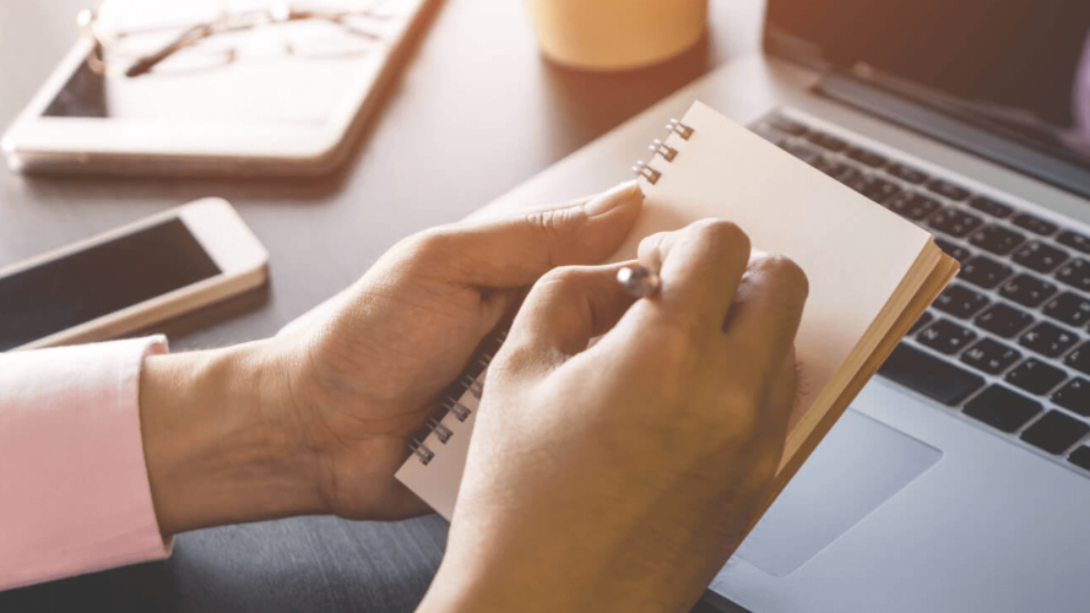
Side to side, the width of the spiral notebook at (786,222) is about 9.8 cm.
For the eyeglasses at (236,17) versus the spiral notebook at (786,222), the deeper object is the eyeglasses.
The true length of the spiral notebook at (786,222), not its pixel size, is 15.8 cm.
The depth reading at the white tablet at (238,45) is 64.2 cm.
